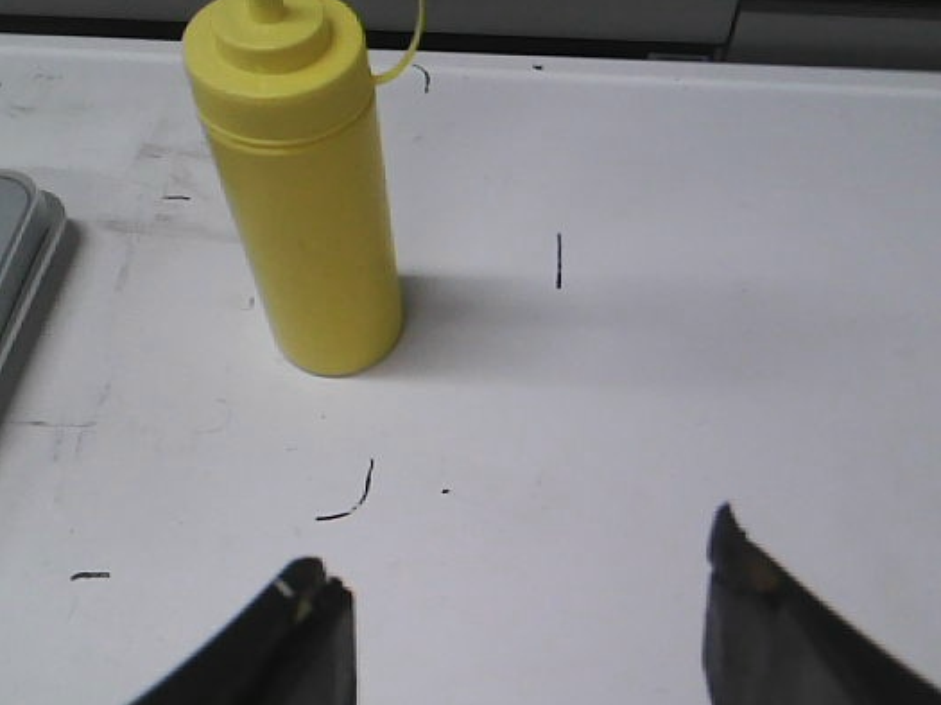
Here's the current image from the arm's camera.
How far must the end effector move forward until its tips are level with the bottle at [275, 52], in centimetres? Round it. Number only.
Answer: 20
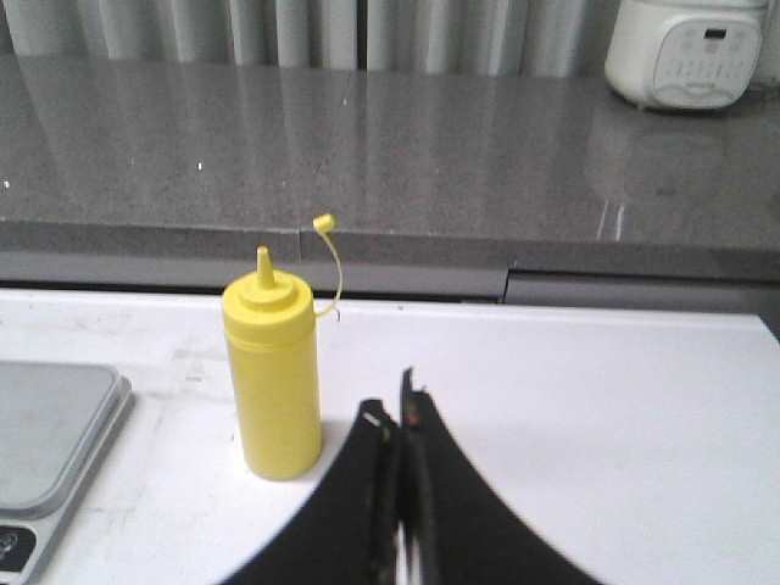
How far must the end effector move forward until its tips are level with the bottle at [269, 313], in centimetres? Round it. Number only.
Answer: 26
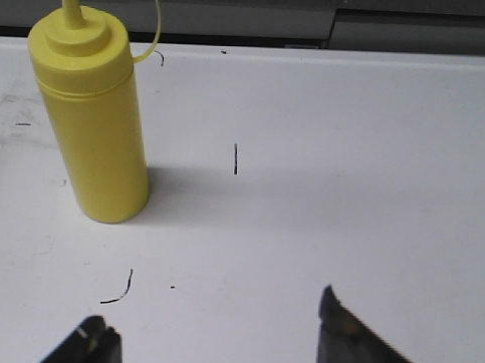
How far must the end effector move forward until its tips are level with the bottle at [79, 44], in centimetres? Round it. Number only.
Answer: 20
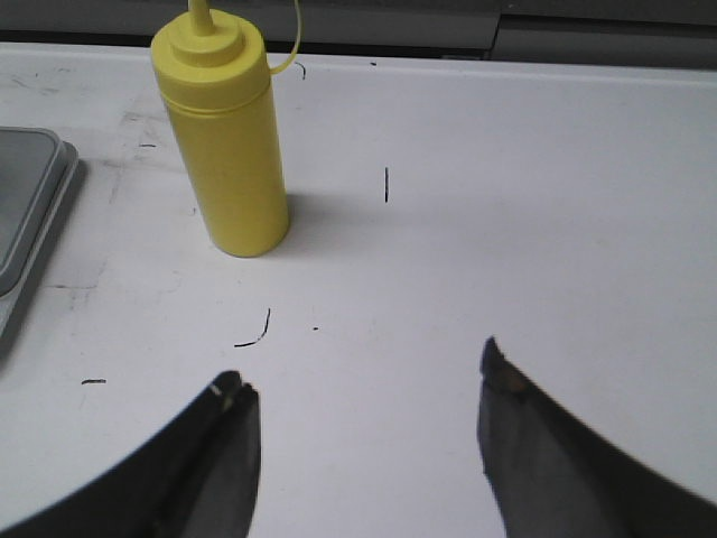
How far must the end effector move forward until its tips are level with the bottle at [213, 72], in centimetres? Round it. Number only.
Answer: 20
